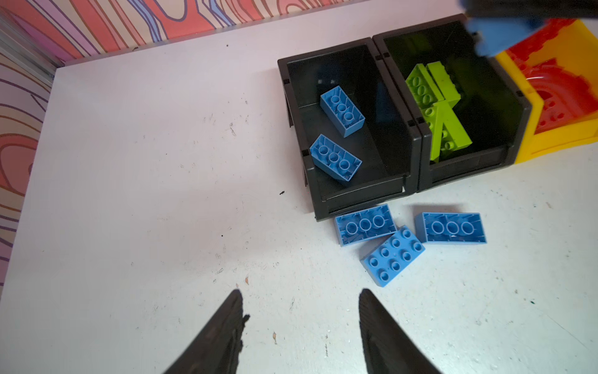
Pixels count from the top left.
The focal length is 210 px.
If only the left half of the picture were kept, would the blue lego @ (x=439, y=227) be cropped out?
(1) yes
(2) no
(1) yes
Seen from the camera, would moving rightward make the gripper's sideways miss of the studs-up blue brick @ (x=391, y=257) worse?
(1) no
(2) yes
(1) no
